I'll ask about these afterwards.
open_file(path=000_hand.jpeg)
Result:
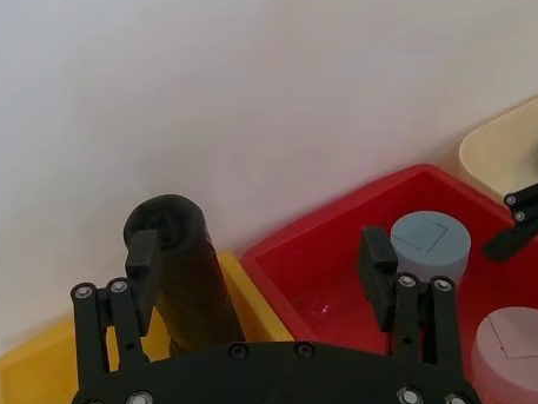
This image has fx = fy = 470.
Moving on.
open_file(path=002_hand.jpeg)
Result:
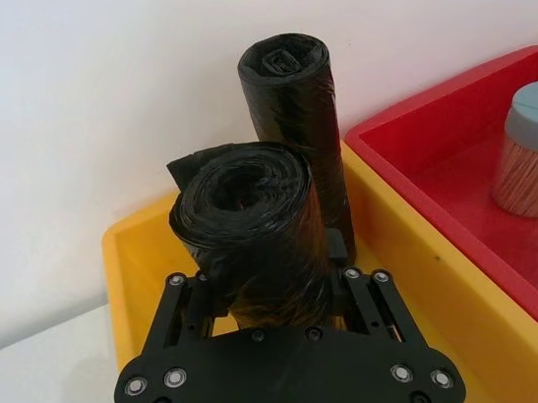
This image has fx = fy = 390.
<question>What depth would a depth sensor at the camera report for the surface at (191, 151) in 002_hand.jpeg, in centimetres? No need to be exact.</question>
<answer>Roughly 26 cm from the viewpoint.</answer>
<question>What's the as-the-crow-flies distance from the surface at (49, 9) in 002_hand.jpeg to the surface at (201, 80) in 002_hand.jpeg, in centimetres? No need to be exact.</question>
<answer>Close to 8 cm.</answer>
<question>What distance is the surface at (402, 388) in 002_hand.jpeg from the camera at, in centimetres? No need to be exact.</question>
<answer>Depth: 10 cm.</answer>
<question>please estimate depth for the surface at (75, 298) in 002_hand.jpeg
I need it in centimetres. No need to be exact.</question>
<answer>Approximately 30 cm.</answer>
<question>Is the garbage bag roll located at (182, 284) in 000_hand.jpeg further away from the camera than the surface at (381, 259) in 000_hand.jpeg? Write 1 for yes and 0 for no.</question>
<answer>1</answer>
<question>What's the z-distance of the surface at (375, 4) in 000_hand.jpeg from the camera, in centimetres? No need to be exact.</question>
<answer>Approximately 31 cm.</answer>
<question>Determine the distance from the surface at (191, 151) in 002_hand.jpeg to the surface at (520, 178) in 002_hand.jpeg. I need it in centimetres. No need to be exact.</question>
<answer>Looks like 22 cm.</answer>
